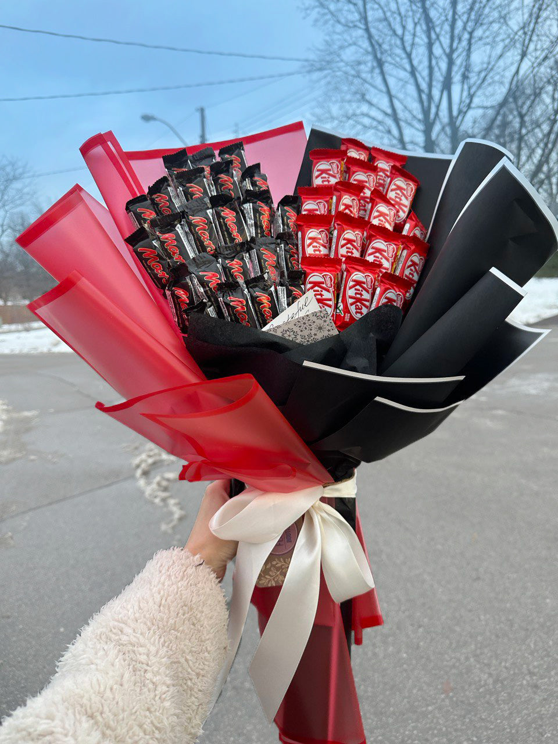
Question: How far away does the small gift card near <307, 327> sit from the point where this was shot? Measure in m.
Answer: 0.680 m

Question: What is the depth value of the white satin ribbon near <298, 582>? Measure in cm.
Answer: 71.5 cm

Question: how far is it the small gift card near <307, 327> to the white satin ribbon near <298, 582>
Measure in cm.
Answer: 25.9 cm

